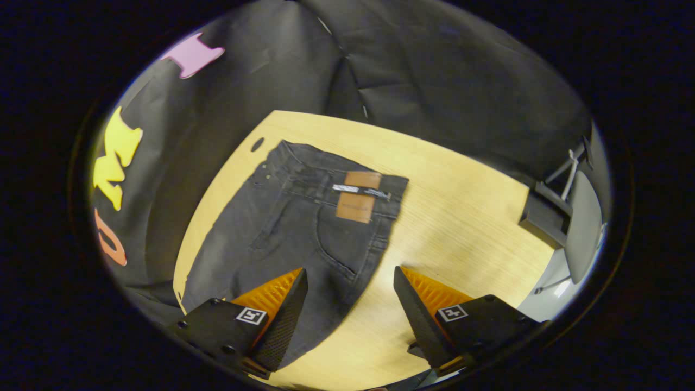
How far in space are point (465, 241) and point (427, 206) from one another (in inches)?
2.41

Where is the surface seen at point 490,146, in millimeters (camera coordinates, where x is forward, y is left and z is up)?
(670, -780, 328)

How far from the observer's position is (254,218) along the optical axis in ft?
0.891

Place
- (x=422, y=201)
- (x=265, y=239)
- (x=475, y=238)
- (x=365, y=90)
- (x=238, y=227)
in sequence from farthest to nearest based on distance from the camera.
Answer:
(x=365, y=90) → (x=238, y=227) → (x=265, y=239) → (x=422, y=201) → (x=475, y=238)

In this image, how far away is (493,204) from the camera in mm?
143

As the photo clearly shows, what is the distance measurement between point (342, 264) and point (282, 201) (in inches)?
5.81

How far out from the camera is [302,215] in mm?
235

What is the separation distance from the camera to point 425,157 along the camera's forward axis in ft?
0.655

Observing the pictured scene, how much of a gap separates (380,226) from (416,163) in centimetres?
9.9

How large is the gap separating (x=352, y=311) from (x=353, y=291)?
0.029 metres

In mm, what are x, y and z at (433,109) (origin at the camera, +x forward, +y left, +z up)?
(644, -403, 483)

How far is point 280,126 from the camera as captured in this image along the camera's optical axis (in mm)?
401

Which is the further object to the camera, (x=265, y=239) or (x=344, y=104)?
(x=344, y=104)

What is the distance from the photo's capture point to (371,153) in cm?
23.3

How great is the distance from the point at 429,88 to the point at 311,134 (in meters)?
0.631

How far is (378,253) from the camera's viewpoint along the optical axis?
0.571 feet

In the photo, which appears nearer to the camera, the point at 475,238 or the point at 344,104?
the point at 475,238

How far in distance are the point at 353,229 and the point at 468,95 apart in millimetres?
792

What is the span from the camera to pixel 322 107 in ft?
2.023

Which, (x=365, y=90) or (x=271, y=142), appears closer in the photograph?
(x=271, y=142)

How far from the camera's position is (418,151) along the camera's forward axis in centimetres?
20.6

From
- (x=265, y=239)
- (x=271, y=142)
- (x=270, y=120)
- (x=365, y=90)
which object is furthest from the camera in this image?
(x=365, y=90)

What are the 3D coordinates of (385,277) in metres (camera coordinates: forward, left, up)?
(0.161, -0.039, -0.091)
